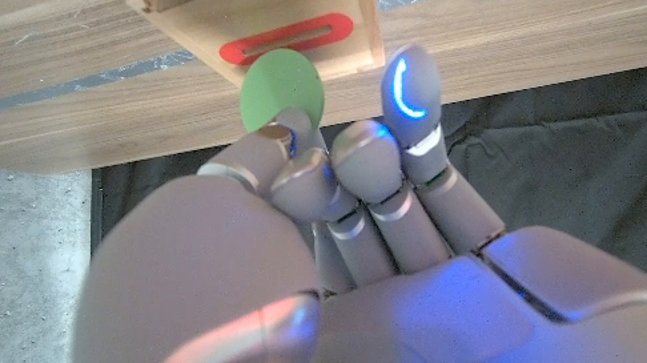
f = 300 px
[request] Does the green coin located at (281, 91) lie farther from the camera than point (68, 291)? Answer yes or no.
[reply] No
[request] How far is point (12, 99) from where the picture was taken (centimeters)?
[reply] 36 cm
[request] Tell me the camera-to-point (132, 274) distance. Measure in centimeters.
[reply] 5 cm
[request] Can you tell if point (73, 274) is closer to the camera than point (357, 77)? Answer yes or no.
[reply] No
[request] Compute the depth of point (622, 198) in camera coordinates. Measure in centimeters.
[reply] 45 cm
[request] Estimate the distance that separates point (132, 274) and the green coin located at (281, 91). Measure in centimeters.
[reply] 9 cm
